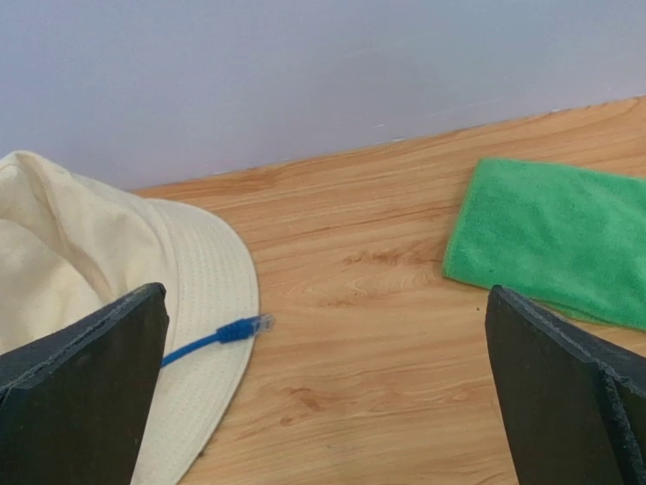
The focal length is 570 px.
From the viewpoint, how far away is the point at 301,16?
44.5 cm

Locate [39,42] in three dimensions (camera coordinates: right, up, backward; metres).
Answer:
(-0.218, 0.153, -0.433)

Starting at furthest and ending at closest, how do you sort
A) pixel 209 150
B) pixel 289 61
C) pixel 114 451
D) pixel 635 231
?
pixel 209 150, pixel 289 61, pixel 635 231, pixel 114 451

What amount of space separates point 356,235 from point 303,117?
12.4cm

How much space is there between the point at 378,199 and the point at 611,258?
19.1cm

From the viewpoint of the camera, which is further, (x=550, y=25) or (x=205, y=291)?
(x=550, y=25)

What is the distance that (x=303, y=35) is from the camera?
1.502 feet

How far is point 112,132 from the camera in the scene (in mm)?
502

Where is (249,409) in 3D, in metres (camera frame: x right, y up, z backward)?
(-0.050, -0.114, -0.390)

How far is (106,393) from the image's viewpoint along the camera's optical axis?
110 mm

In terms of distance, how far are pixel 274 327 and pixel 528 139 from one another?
297mm

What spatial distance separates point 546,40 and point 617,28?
0.209 ft

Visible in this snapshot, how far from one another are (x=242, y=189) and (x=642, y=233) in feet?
1.105

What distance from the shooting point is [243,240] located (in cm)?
48.7

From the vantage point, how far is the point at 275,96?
49.7 centimetres

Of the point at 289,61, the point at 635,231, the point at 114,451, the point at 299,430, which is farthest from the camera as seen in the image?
the point at 289,61

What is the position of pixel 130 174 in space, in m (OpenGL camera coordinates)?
(-0.183, 0.064, -0.541)

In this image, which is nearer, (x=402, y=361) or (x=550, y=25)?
(x=402, y=361)

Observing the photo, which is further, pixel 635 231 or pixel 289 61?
pixel 289 61

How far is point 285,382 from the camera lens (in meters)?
0.400

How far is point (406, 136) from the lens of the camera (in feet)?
1.802

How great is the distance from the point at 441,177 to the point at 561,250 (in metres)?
0.127

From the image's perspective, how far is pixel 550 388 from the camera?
0.107m
